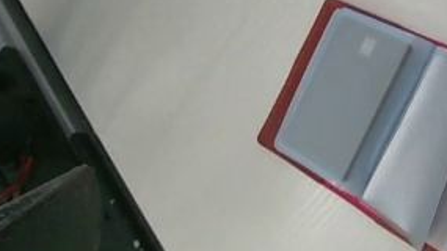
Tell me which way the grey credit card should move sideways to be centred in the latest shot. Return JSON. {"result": "left"}
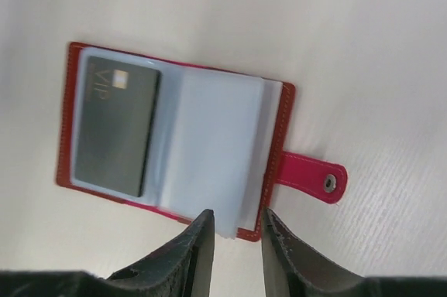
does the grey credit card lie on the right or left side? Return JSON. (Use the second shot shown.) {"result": "left"}
